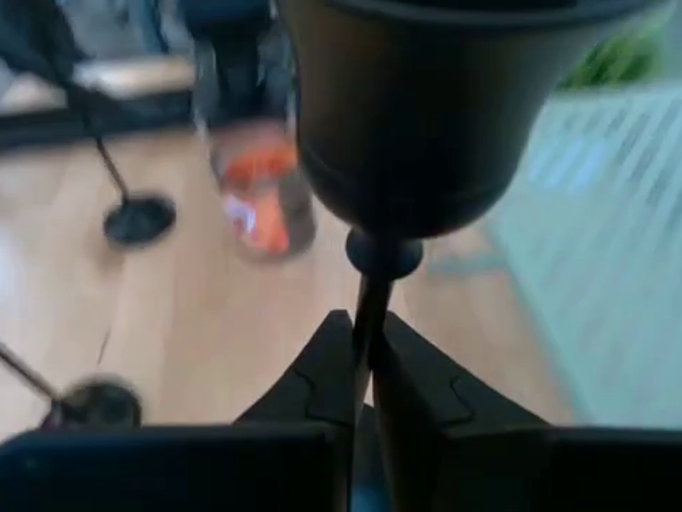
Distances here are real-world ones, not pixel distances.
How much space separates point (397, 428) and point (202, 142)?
0.499m

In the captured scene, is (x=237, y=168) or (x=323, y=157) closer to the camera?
(x=323, y=157)

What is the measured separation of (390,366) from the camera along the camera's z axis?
8.3 centimetres

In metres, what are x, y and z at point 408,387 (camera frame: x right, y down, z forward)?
(0.010, 0.020, 0.072)

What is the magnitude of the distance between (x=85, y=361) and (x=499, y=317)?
0.315 meters

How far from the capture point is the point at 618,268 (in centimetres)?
20.8

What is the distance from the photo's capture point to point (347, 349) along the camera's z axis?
0.273 ft

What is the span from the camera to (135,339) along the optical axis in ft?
1.161

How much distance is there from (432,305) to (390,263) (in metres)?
0.290

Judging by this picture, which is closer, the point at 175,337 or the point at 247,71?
the point at 175,337

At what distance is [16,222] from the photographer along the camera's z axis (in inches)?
17.69

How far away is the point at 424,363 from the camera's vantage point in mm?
79

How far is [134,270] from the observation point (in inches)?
15.75

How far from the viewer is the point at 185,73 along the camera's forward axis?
2.000 ft

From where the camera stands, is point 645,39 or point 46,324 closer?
point 645,39

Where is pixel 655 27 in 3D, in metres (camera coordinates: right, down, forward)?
(0.226, -0.164, 0.339)

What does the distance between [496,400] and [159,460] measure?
0.049 meters
